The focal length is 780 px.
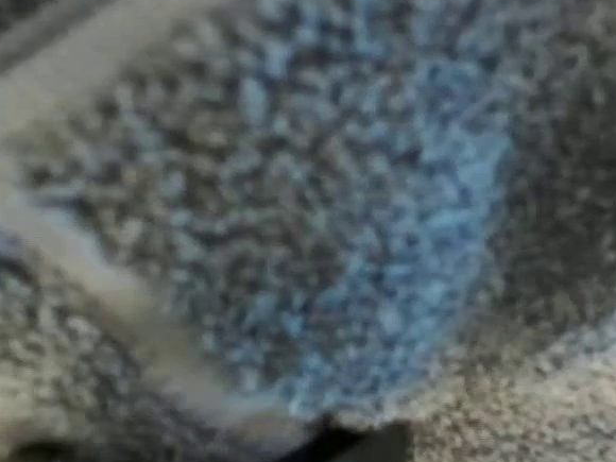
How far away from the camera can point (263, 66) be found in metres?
0.088

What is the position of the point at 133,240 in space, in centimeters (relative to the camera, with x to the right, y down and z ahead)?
(-2.0, 0.1, 9.6)

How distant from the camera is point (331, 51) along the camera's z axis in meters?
0.088

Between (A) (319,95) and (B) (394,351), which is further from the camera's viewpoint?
(B) (394,351)

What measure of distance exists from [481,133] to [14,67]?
0.053 m

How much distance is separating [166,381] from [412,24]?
2.26 inches

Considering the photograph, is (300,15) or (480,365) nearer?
(300,15)

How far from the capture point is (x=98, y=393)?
10.3 cm

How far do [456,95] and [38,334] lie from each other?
0.058 metres

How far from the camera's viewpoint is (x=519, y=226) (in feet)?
0.366

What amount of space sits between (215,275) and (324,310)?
16 mm

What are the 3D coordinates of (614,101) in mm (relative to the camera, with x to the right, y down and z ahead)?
(41, -18, 101)

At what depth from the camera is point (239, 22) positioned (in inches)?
3.40

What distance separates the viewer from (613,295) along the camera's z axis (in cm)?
11.3

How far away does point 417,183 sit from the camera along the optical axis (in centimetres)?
9.8

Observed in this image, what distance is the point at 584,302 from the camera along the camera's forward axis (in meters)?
0.115

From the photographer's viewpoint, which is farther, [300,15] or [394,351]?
[394,351]

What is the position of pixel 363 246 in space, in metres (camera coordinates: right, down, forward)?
(0.007, 0.002, 0.102)

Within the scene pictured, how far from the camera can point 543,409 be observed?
0.126 metres

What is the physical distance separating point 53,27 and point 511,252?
67 millimetres

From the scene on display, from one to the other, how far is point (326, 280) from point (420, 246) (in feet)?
0.044
